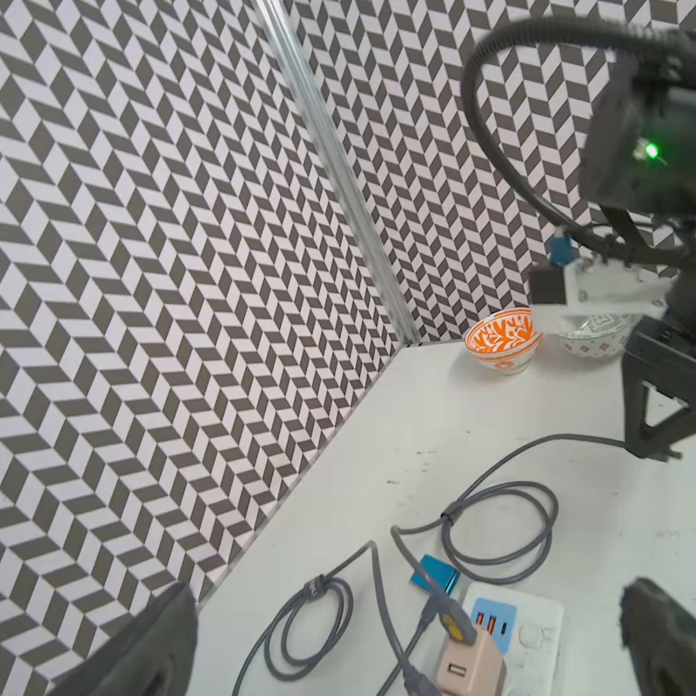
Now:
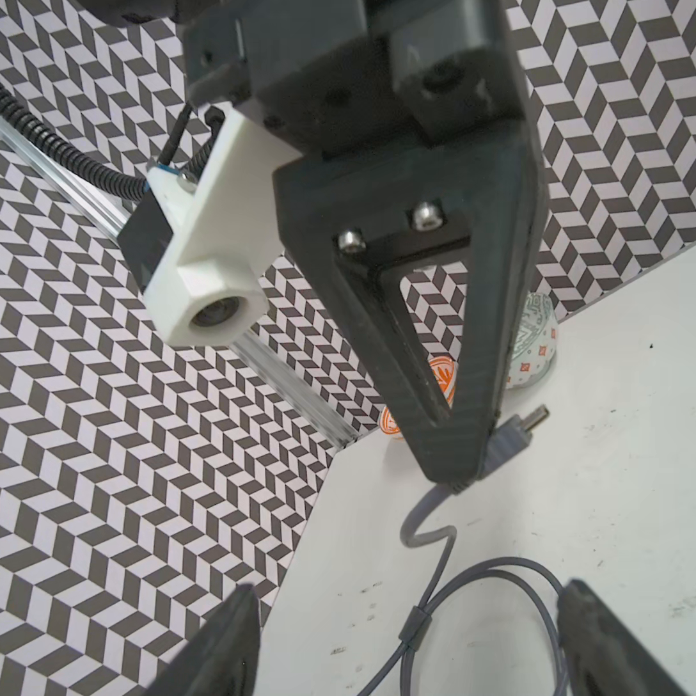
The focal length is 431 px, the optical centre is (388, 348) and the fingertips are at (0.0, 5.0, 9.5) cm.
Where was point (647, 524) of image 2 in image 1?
[660, 483]
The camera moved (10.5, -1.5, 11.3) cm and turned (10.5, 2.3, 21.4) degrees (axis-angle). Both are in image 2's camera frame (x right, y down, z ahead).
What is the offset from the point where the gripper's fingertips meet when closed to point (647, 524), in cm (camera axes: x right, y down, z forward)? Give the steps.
In image 1: (660, 483)
Lens distortion: small
Without the rotation = (660, 483) rotated by (-10.5, -2.3, -21.4) degrees = (696, 456)
Parallax in y = 456 - 524 = -68 px
Pixels from centre = 456 - 348 = 108 px
Depth = (focal length * move down - pixels from centre * move ahead) / parallax = (431 * (-1.5) - 108 * 11.3) / (-68) = (-646.5 - 1220.4) / (-68) = -1866.9 / (-68) = 27.5 cm
Right of the camera ≈ 16.4 cm
Down from the camera ≈ 10.4 cm
Offset = (right, down, depth) - fingertips = (16.4, 10.4, 27.5) - (0.0, 5.0, 9.5) = (16.4, 5.4, 18.0) cm
Between the fingers? no
